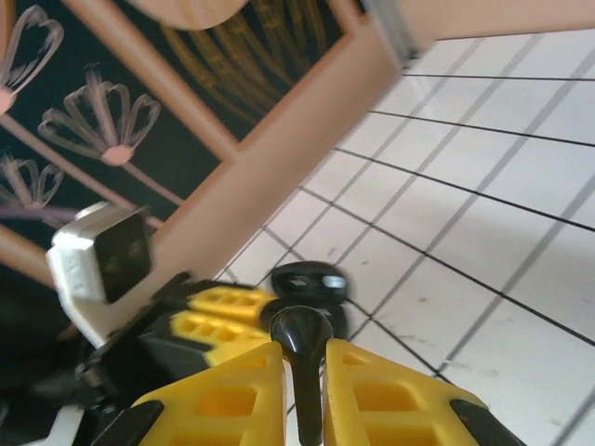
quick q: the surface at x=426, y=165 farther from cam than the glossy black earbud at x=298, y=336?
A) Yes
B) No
A
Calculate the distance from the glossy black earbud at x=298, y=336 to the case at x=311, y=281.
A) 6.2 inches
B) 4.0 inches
B
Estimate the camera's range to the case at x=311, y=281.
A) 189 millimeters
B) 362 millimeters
A
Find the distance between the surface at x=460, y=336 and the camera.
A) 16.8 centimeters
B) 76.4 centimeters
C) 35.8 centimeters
C
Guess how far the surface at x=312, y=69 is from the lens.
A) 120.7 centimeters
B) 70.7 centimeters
B
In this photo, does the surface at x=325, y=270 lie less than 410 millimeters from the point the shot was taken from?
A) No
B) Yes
B
